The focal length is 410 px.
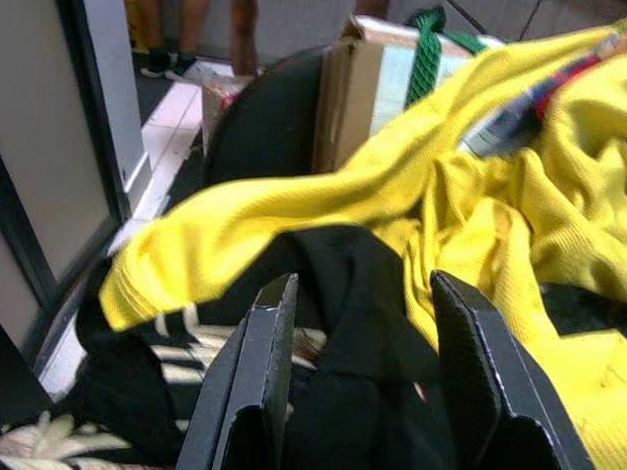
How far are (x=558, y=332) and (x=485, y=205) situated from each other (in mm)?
72

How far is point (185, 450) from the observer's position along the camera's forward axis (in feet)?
0.203

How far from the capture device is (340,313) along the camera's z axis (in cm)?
13.6

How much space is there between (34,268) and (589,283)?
920 millimetres

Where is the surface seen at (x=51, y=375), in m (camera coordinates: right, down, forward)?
(-0.507, 0.273, 0.800)

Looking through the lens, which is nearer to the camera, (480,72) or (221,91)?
(480,72)

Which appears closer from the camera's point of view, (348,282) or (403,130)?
(348,282)

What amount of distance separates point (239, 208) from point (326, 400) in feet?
0.259

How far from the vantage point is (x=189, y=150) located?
130.8cm

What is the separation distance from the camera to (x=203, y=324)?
13.2 centimetres

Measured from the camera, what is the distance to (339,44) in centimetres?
25.9

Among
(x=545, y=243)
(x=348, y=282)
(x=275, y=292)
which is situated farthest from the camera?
(x=545, y=243)

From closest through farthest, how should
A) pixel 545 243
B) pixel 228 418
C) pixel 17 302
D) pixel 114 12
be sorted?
pixel 228 418 → pixel 545 243 → pixel 17 302 → pixel 114 12

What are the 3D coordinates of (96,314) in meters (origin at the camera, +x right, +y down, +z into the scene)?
(-0.084, 0.031, 0.160)

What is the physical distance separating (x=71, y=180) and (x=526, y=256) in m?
0.939

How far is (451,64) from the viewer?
239 millimetres

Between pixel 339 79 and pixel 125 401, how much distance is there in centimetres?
20.5

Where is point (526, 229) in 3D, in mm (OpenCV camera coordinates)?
(94, -2, 181)

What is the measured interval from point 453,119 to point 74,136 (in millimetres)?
878

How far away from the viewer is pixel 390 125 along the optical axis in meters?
0.224

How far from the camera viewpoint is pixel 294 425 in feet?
0.371

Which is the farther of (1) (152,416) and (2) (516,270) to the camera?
(2) (516,270)

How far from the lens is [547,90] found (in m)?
0.210
